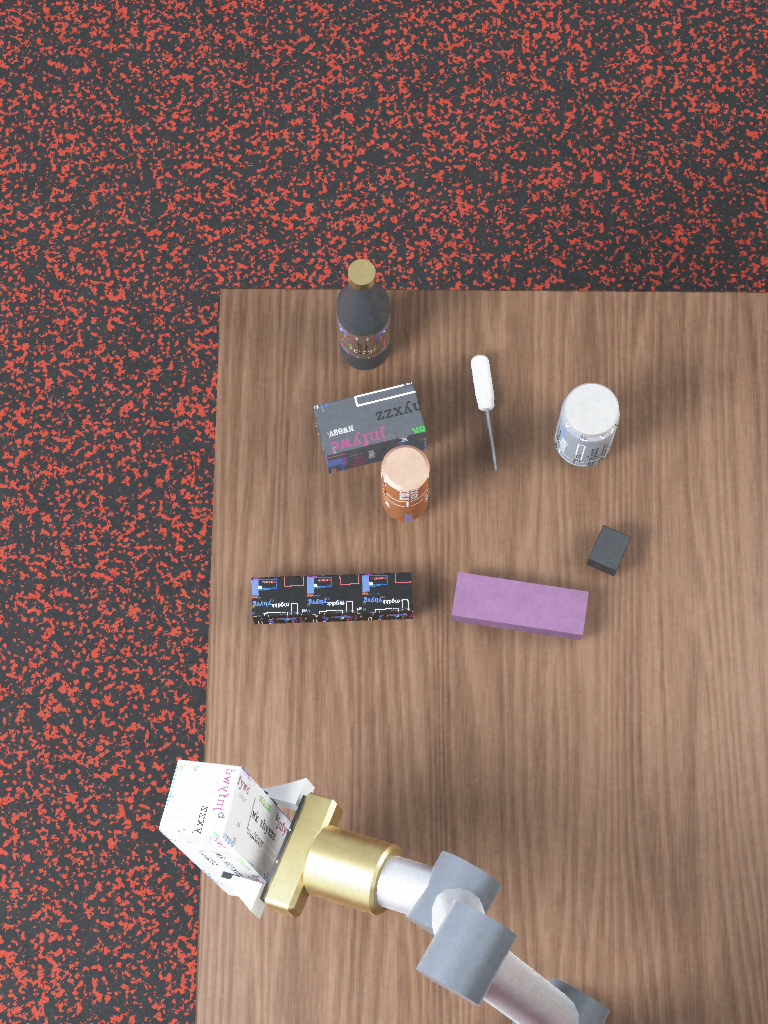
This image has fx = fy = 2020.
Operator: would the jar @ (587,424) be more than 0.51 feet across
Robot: No.
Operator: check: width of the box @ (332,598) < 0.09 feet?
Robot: No.
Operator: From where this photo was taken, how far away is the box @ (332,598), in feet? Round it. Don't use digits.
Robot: Seven feet.
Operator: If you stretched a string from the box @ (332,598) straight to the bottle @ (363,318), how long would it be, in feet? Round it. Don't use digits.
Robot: One foot.
